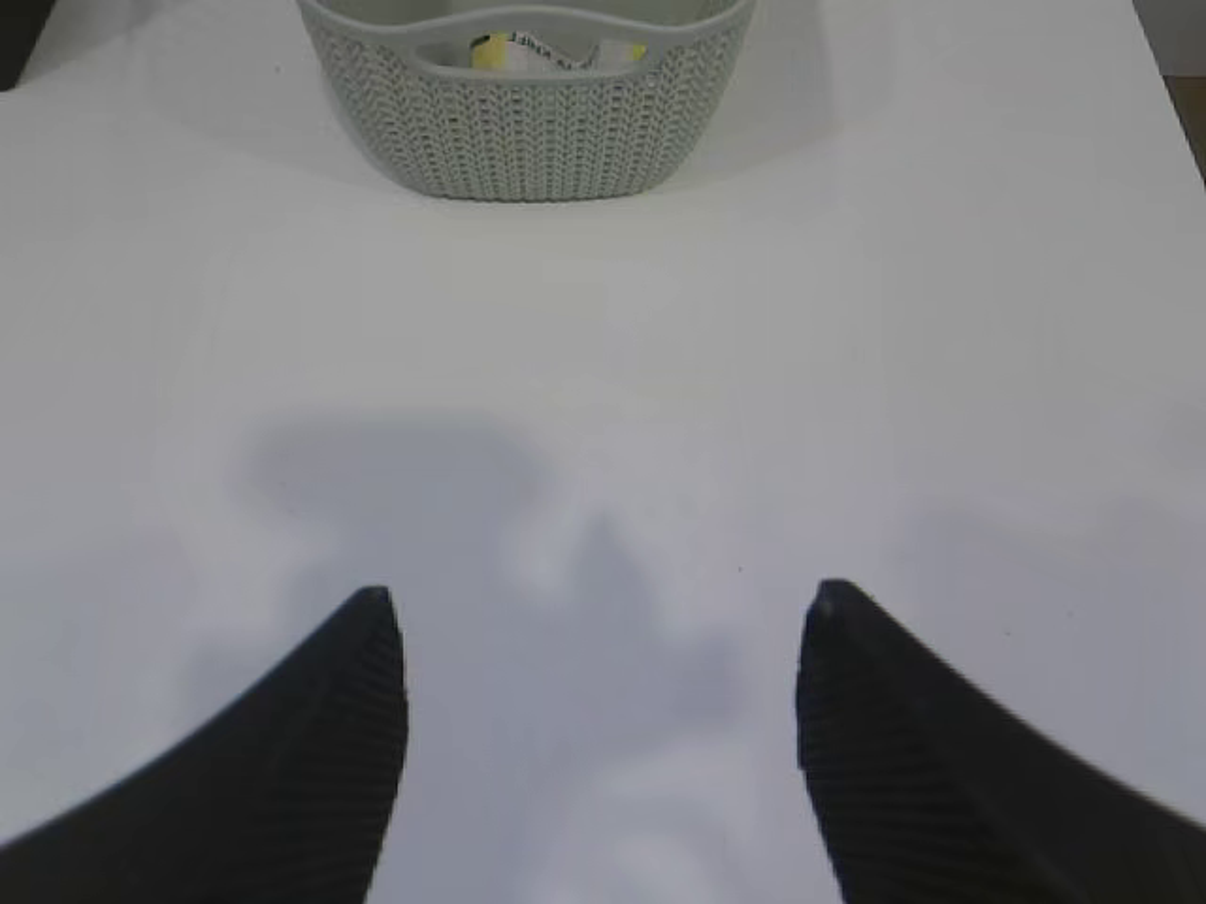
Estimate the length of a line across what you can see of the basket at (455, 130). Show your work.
Physical size ~ 12.9 cm
Edge pixels: (340, 100), (718, 100)
Apparent size = 718 - 340 = 378 px
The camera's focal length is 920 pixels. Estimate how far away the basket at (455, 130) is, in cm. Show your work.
Depth = focal length * physical size / apparent size = 920 * 12.9 / 378 = 31.4 cm
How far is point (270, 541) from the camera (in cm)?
29.5
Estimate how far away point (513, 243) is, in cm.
35.1
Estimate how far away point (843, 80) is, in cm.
39.6
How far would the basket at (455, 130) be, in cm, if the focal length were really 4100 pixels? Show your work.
Depth = focal length * physical size / apparent size = 4100 * 12.9 / 378 = 139.9 cm
